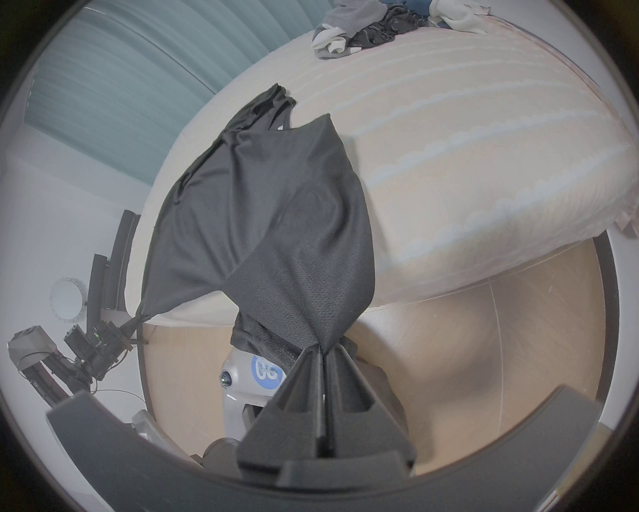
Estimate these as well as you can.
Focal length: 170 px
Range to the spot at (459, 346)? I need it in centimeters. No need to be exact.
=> 39 cm.
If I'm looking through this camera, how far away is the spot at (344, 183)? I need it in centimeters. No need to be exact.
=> 14 cm.
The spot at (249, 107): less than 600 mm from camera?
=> Yep.
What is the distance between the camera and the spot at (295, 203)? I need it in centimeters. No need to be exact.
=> 15 cm.
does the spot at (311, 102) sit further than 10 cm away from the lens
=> Yep.
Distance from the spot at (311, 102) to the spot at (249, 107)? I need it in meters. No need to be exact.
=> 0.16 m.
